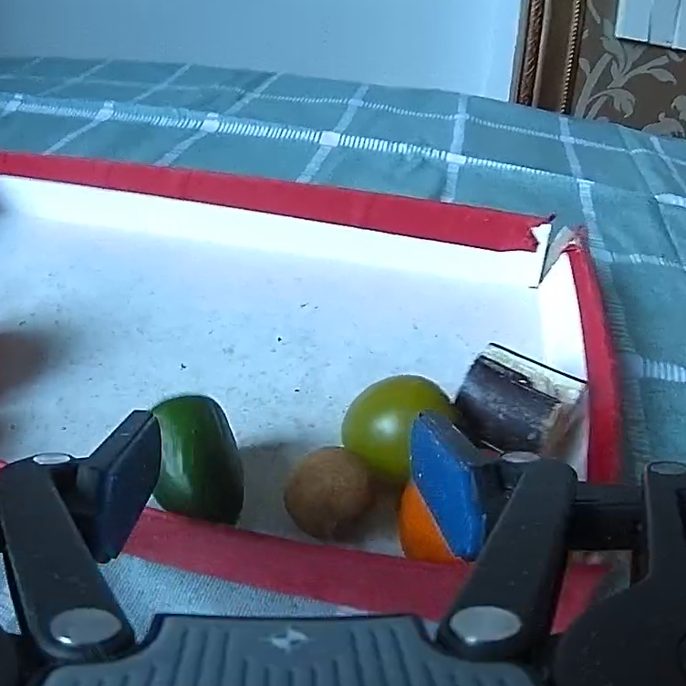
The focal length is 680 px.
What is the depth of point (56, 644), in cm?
5.3
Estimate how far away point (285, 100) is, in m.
0.559
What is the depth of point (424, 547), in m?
0.159
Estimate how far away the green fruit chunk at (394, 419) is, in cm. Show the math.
Actual span ≈ 3.1 cm
Endpoints: (365, 461), (424, 378)
Apparent span = √((424 − 365)² + (461 − 378)²) = 102 px
Distance = focal length × actual span ÷ apparent span = 680 × 3.1 ÷ 102 = 20.7 cm
